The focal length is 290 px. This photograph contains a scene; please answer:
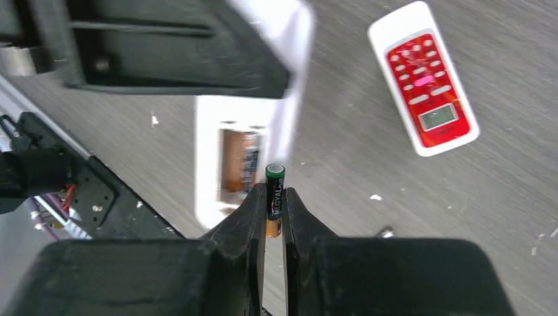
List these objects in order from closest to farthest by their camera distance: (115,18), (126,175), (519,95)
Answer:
1. (115,18)
2. (519,95)
3. (126,175)

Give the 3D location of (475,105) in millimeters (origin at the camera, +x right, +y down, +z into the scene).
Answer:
(176, -49, 255)

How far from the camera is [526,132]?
246 mm

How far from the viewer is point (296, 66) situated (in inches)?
4.89

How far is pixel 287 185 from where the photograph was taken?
0.317 metres

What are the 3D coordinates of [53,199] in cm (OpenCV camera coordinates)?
(-34.5, 6.1, 42.8)

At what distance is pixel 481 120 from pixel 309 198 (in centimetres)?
17.8

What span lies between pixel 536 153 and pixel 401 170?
111 millimetres

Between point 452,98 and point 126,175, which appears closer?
point 452,98

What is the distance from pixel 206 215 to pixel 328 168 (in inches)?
6.53

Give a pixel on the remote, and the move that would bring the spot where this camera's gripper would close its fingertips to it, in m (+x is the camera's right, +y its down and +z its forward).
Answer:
[210, 171], offset (-0.034, -0.010, 0.001)

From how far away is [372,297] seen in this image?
30mm

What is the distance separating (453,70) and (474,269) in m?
0.262

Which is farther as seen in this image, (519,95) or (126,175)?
(126,175)

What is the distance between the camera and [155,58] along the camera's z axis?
113 mm

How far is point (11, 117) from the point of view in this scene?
0.432 meters

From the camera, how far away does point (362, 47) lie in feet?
0.909

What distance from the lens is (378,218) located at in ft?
0.960
